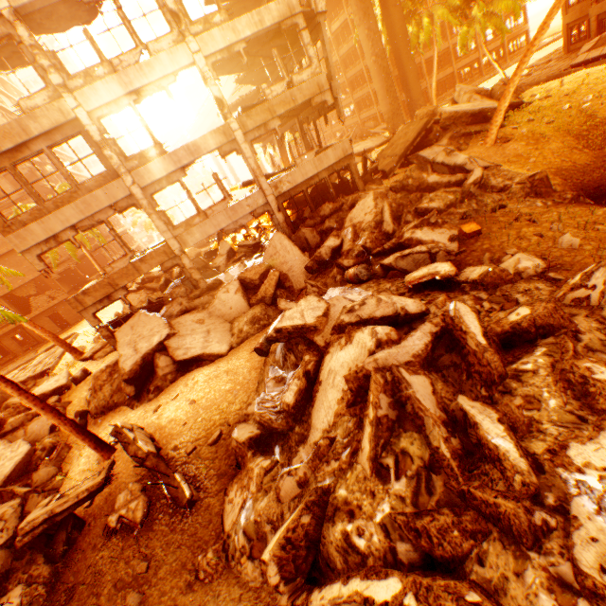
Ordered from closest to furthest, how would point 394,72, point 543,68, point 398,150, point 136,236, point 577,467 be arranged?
point 577,467, point 398,150, point 543,68, point 394,72, point 136,236

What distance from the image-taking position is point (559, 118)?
1500cm

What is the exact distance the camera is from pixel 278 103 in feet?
44.9

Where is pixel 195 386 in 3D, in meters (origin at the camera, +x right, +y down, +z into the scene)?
(-3.60, 2.80, 10.14)

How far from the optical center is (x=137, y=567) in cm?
627

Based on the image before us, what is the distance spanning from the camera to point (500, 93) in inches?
757

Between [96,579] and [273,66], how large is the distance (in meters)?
23.7

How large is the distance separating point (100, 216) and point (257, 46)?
1098 centimetres

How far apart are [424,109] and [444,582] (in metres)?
22.7

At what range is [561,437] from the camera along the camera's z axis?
3.60 metres

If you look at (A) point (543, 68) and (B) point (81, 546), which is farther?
(A) point (543, 68)

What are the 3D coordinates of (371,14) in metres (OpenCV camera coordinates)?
(5.88, -24.68, 25.94)

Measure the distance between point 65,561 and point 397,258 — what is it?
11.7 m

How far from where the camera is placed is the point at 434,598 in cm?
271

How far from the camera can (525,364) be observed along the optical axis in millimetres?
4660

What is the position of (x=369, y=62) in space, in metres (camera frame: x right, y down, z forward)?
(6.07, -21.83, 27.56)

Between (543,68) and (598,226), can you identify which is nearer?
(598,226)

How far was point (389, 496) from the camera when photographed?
388 centimetres

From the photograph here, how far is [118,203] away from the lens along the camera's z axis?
12609 millimetres

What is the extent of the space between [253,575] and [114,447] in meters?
7.10

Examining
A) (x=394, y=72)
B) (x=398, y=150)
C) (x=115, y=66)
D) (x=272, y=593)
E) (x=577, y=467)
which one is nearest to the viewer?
(x=577, y=467)

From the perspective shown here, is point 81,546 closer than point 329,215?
Yes

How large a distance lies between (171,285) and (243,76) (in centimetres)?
1377
